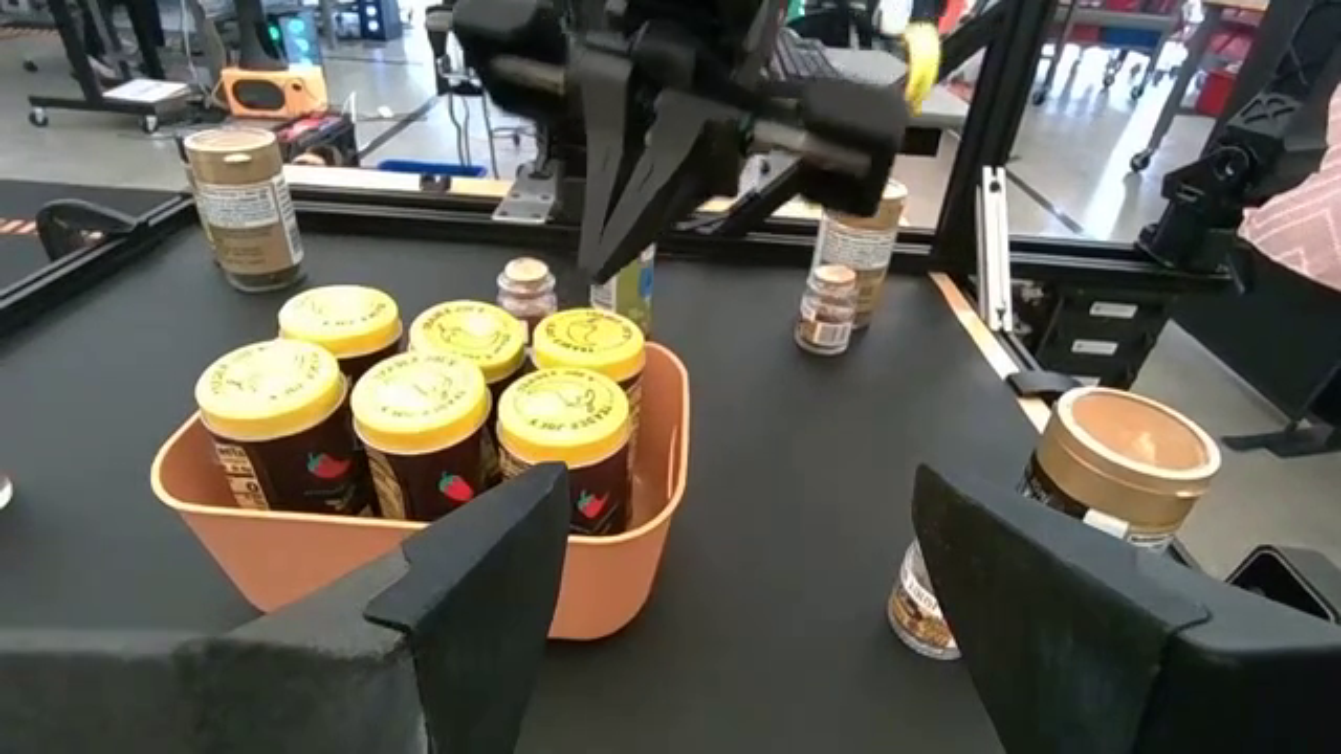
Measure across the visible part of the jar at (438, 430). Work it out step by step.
Actual size ≈ 4.3 cm
Edges: (367, 452), (487, 415)
Size in pixels = √((487 − 367)² + (452 − 415)²) = 126 px
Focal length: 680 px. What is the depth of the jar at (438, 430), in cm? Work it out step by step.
Depth = focal length × actual size ÷ size in pixels = 680 × 4.3 ÷ 126 = 23.2 cm
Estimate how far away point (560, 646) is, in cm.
29.4
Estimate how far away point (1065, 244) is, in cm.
70.1
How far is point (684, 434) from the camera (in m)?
0.290
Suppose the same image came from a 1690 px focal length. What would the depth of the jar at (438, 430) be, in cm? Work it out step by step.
Depth = focal length × actual size ÷ size in pixels = 1690 × 4.3 ÷ 126 = 57.7 cm
